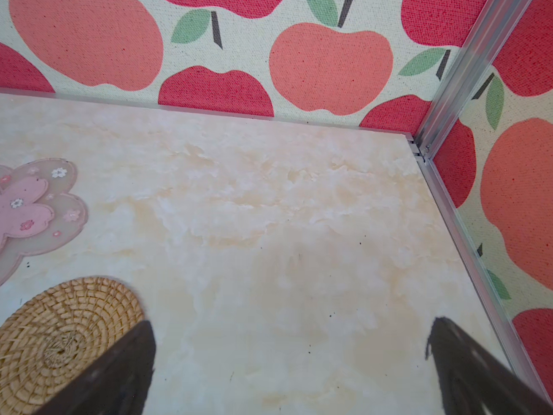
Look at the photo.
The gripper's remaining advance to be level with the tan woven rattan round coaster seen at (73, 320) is 9 centimeters.
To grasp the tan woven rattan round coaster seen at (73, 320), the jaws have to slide left.
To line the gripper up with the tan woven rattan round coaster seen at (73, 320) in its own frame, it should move 17 centimeters left and 11 centimeters down.
